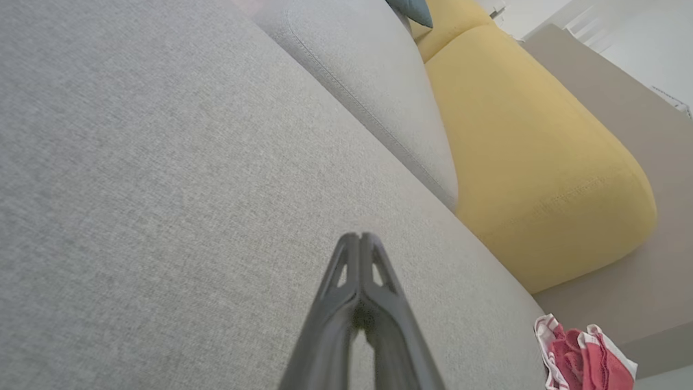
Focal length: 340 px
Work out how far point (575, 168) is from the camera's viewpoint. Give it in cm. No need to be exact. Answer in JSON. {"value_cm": 67}
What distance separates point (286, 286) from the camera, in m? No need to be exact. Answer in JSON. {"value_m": 0.20}
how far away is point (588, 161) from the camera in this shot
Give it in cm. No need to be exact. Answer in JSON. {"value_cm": 67}
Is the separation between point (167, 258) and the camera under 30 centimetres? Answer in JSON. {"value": true}
